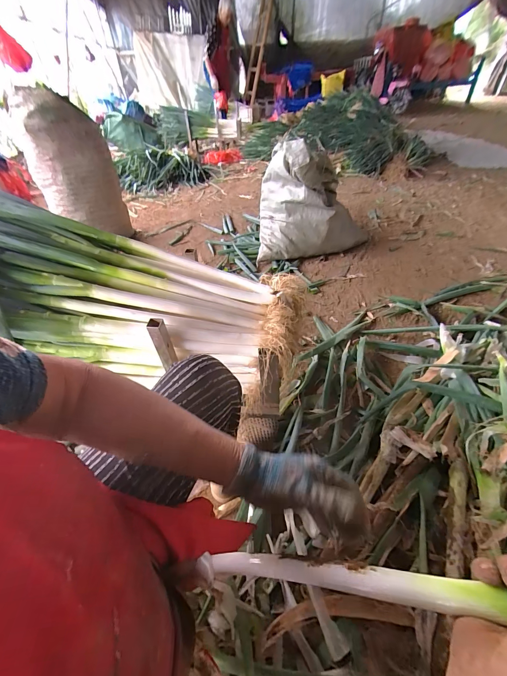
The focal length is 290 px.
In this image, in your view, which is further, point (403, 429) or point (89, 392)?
point (403, 429)

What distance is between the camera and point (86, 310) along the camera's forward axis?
0.550m

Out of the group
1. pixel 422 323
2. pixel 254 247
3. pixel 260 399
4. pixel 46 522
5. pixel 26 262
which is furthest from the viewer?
pixel 254 247

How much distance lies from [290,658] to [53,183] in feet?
5.758

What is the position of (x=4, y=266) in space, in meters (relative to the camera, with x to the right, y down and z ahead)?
(-0.434, -0.124, 0.508)

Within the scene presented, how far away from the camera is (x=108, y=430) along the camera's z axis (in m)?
0.294

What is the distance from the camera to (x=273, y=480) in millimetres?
287

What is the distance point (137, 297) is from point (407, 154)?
2.608 metres

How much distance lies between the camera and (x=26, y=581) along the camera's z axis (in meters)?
0.151

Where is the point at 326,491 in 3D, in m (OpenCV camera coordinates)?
(0.068, 0.144, 0.273)

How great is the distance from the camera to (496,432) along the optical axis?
21.69 inches

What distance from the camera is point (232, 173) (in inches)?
99.83

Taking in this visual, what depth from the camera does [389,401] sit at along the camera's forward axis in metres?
0.721

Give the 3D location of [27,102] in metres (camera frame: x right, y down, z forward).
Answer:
(-0.895, -0.931, 1.153)

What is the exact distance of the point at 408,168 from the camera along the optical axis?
2264 mm

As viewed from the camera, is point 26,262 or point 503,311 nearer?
point 26,262

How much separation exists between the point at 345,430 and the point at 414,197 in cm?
191.6

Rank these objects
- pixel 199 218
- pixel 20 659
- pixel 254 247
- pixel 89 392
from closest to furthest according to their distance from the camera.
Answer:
1. pixel 20 659
2. pixel 89 392
3. pixel 254 247
4. pixel 199 218

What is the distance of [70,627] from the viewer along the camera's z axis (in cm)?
16.2

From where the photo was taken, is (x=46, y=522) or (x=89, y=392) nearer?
(x=46, y=522)

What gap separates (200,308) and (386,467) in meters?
0.540

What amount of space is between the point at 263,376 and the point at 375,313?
779mm

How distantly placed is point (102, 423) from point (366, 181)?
263.4cm
